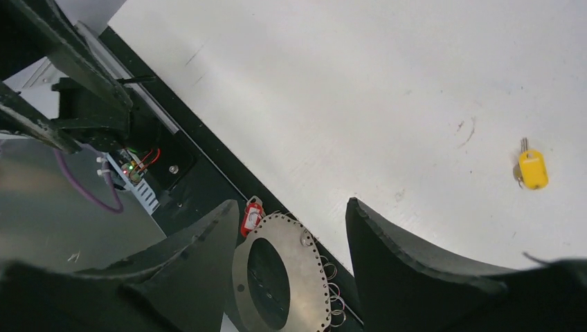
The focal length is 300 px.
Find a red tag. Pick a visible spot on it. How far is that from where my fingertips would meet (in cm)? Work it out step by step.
Where the fingertips would meet: pixel (291, 204), depth ≈ 14.9 cm
Red tag: pixel (253, 210), depth ≈ 42.3 cm
Ahead = object depth - fingertip depth = 42.3 - 14.9 = 27.4 cm
Right of the fingertips ≈ -5.6 cm
Down from the fingertips ≈ 4.2 cm
Distance = √(ahead² + right² + down²) = √(27.4² + (-5.6)² + 4.2²) = 28.3 cm
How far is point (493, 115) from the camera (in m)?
0.368
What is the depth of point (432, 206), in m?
0.368
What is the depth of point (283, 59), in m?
0.454
